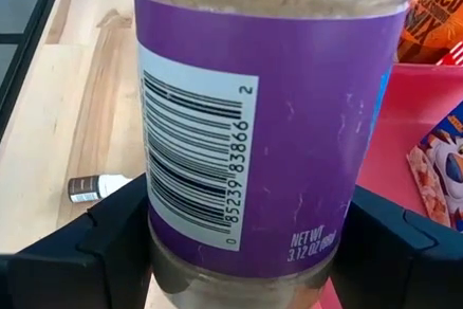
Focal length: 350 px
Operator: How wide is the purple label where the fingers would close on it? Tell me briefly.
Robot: 4.1 centimetres wide.
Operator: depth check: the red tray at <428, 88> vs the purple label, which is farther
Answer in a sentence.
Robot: The red tray is farther.
